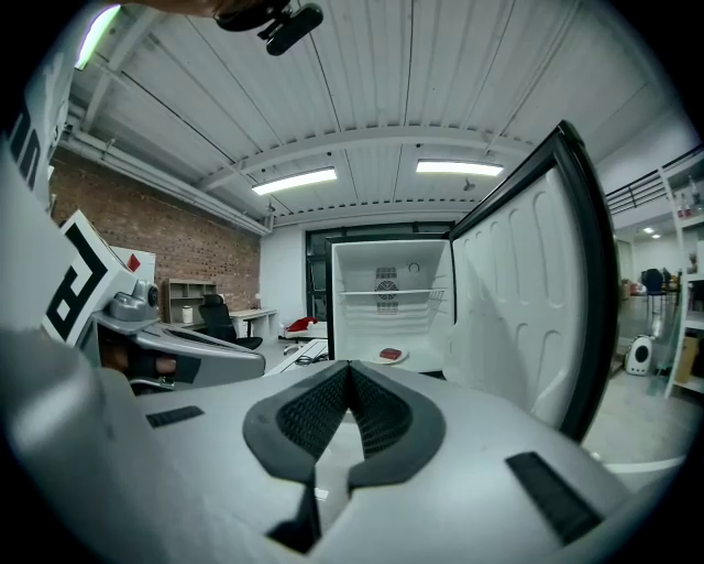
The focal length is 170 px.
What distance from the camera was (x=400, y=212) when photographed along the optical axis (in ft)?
11.45

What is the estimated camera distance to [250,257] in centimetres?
361.0

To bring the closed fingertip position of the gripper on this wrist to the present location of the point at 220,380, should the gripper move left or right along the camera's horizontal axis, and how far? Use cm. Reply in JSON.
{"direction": "left", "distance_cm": 8.4}

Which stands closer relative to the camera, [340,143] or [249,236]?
[340,143]

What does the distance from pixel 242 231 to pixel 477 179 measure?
4.91 m

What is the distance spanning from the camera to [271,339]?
338.6 cm

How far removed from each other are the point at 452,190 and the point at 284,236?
3.87 m

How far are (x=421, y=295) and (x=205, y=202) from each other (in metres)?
3.28

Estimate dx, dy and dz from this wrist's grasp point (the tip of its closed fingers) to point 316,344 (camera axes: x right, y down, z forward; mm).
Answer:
(-198, 337, 874)

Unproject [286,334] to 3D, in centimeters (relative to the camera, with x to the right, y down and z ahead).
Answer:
(-110.8, 93.9, 276.0)

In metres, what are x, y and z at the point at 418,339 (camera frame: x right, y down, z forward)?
(0.302, 0.258, 0.677)

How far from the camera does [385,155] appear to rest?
2.01 metres

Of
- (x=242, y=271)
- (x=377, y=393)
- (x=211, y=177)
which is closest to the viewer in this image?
(x=377, y=393)

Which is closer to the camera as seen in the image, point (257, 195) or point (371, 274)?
point (371, 274)

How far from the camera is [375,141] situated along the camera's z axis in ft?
5.10

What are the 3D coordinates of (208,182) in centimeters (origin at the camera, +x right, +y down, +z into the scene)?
(-219.8, -153.9, 190.3)

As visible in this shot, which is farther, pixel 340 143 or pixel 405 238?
pixel 340 143

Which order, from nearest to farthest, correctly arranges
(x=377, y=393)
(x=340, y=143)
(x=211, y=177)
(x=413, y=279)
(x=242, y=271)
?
(x=377, y=393), (x=413, y=279), (x=340, y=143), (x=211, y=177), (x=242, y=271)

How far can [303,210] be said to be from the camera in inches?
144.25

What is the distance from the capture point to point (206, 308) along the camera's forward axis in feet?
5.88

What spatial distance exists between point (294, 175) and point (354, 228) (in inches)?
90.50

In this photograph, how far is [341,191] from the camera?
294.8cm

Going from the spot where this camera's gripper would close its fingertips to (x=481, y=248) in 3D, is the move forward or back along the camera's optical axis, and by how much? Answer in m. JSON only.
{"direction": "forward", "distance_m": 0.200}

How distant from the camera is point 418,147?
178.2 centimetres

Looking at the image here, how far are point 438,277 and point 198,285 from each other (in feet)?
10.73

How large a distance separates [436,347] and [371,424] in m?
0.61

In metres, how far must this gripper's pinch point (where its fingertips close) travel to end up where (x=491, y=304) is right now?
0.34
